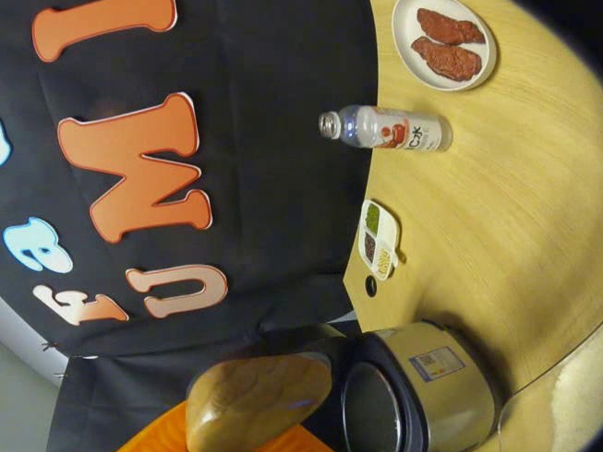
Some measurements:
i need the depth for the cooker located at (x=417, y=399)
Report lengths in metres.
Maybe 0.230 m.
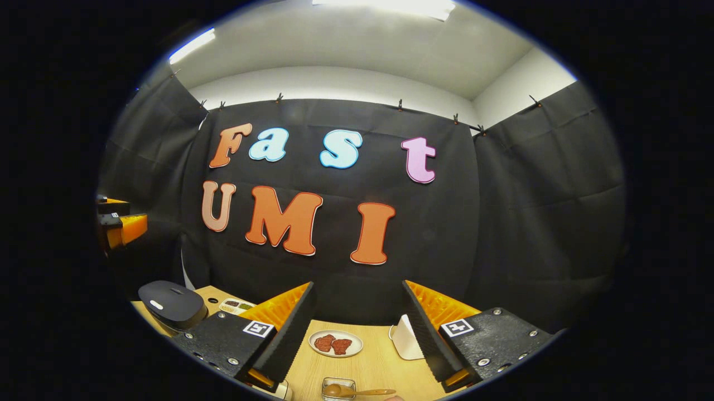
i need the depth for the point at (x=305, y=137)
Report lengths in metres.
Maybe 0.826 m.
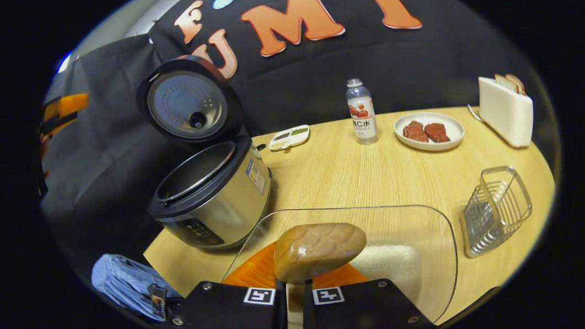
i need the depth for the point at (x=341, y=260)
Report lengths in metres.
Maybe 0.070 m.
